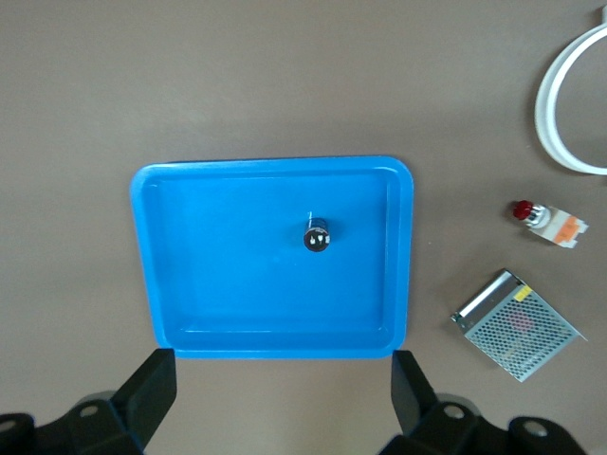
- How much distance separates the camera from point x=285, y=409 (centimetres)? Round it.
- It's 55 centimetres away.
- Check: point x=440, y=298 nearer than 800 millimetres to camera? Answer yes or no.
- yes
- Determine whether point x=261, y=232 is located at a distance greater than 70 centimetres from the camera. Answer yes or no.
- no
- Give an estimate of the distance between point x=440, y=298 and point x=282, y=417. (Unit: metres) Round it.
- I'd say 0.30 metres.
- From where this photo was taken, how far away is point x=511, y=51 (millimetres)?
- That's 406 millimetres.
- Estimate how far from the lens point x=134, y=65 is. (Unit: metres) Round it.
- Looks like 0.42 metres.
